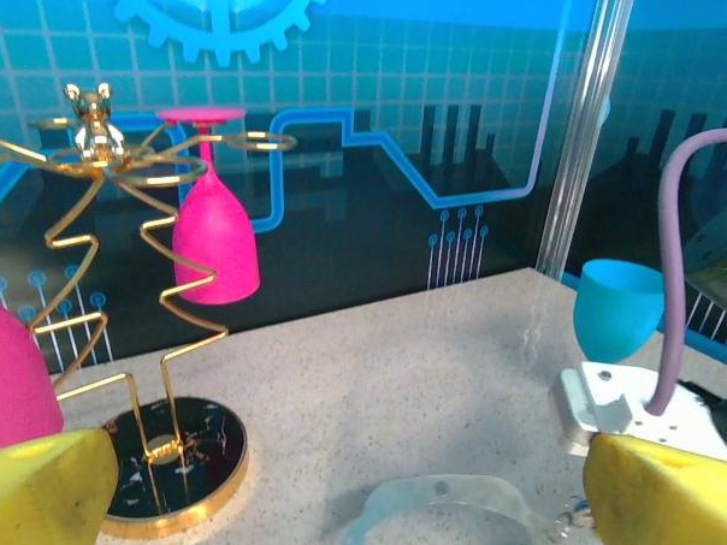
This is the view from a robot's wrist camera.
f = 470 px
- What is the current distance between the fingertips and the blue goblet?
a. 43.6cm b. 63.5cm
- a
